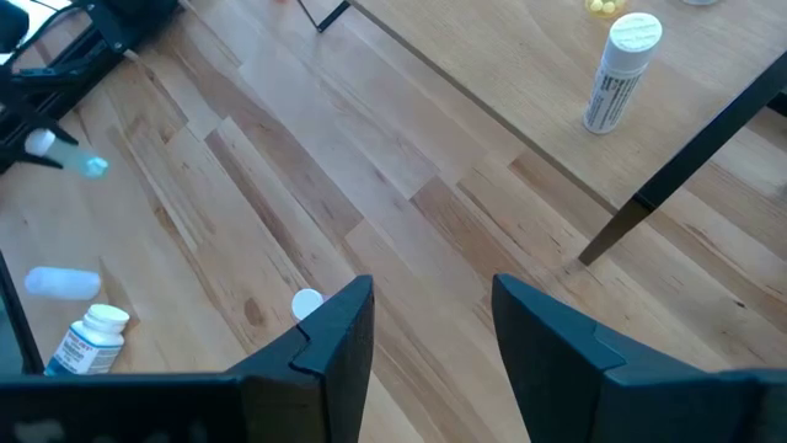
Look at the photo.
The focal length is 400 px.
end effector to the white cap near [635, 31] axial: 76 millimeters.
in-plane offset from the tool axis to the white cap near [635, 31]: 81 millimeters right, then 72 millimeters up.
